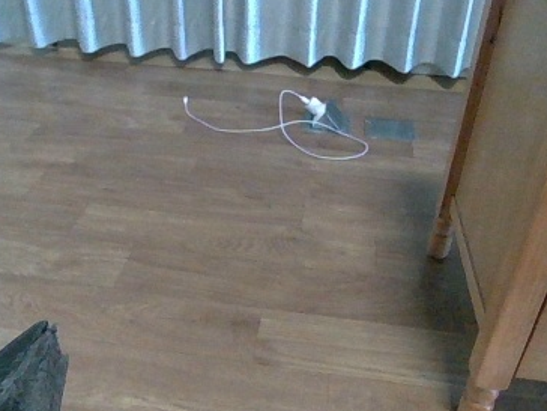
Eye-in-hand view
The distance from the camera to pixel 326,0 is 172.0 cm.
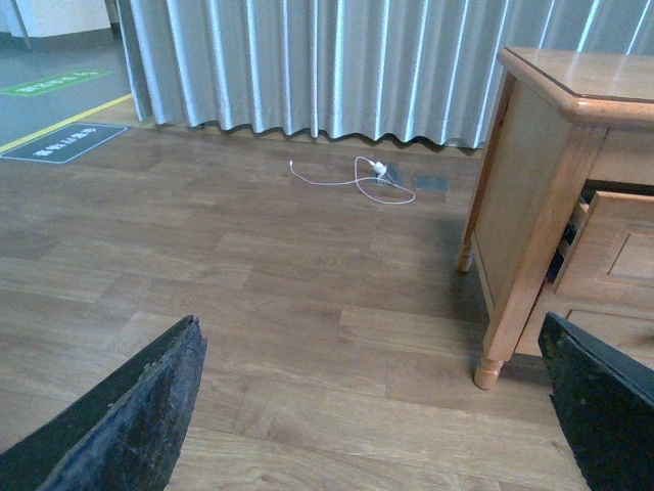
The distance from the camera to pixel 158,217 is 120.3 cm.
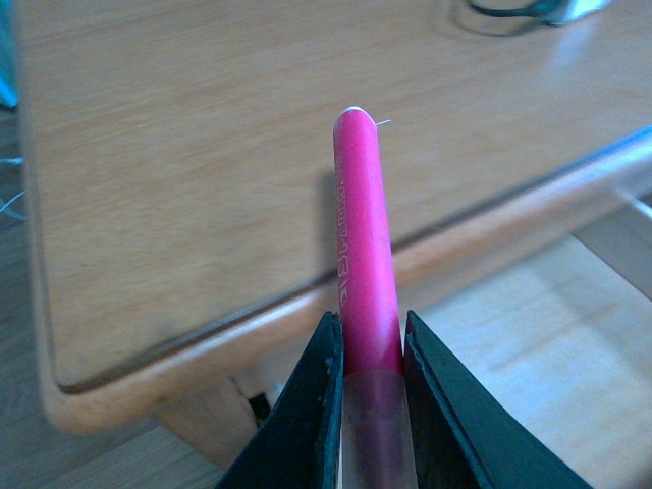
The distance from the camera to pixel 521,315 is 36.6 cm.
